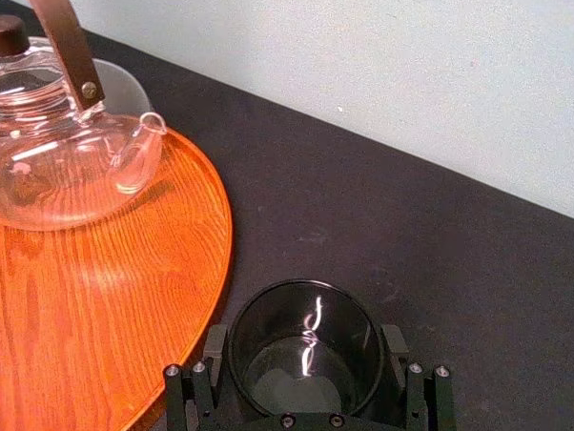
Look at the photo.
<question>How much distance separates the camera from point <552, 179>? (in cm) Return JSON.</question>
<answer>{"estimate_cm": 29}</answer>
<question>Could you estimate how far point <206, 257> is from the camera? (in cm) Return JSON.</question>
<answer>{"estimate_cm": 26}</answer>
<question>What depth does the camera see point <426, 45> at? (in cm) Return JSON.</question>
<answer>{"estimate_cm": 29}</answer>
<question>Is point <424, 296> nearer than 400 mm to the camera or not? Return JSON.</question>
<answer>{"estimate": true}</answer>
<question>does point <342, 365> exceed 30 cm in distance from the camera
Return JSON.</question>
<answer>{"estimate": false}</answer>
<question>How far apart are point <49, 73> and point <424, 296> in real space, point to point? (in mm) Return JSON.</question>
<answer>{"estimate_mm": 277}</answer>
